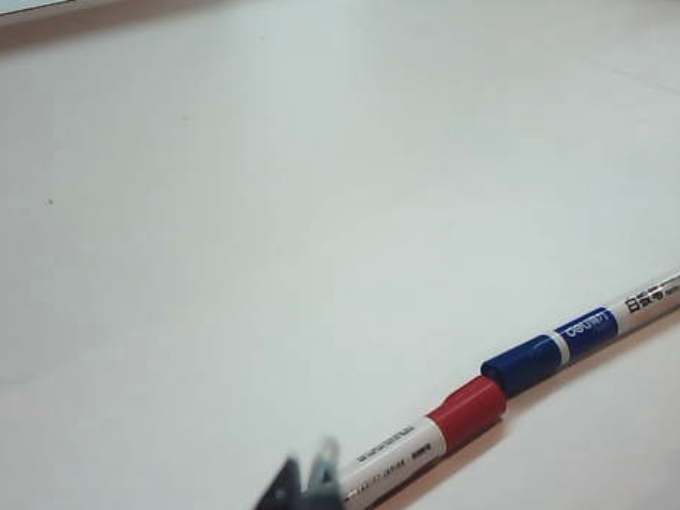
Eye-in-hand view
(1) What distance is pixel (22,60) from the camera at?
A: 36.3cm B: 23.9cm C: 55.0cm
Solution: C: 55.0cm
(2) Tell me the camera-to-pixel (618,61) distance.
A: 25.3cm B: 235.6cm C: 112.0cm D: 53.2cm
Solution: D: 53.2cm
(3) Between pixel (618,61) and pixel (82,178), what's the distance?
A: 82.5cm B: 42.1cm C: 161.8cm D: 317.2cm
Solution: B: 42.1cm
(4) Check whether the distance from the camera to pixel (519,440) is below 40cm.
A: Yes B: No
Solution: A: Yes
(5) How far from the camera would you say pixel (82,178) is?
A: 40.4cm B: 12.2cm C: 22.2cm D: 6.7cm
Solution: A: 40.4cm
